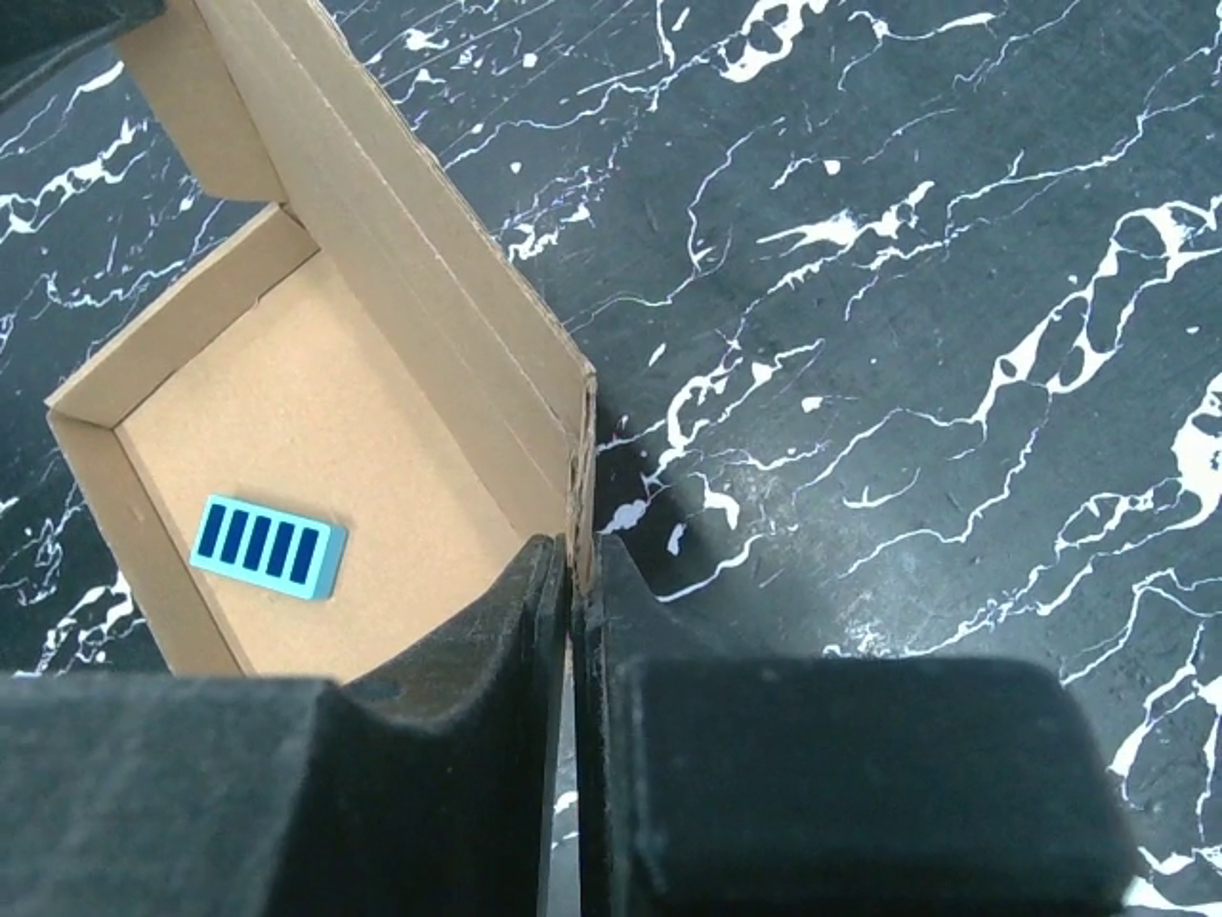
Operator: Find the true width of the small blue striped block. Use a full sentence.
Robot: The span of the small blue striped block from edge to edge is 2.9 cm.
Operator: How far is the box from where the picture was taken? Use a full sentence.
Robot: The camera sees the box at a depth of 30.9 cm.
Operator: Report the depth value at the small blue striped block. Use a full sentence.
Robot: The small blue striped block lies at roughly 29.1 cm from the camera.
